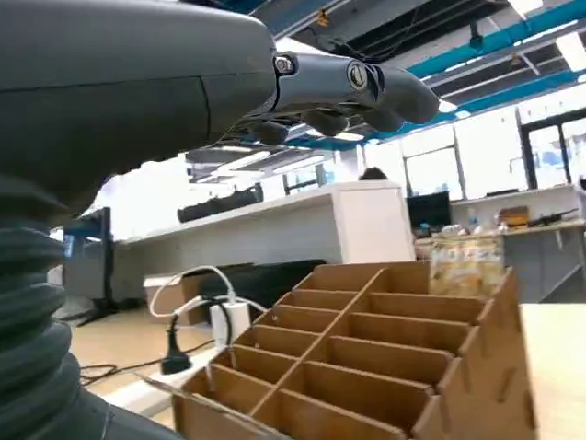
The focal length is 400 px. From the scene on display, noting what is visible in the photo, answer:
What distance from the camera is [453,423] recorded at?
183 millimetres

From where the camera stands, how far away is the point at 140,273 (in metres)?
1.47

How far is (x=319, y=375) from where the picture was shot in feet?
0.81

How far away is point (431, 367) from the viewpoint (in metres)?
0.21

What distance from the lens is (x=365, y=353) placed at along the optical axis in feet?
0.81

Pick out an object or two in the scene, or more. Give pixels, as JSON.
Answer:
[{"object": "organiser", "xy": [370, 366]}]

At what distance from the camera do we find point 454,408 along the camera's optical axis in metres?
0.18

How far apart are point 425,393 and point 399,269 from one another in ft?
0.44

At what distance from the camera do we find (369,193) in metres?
0.70

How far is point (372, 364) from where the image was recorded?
0.799 feet

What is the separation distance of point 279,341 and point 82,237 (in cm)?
120.9

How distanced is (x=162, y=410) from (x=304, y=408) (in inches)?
11.41

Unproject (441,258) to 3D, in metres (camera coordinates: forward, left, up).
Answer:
(0.276, -0.108, -0.028)

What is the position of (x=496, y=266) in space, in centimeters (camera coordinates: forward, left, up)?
(24.2, -13.1, -3.0)
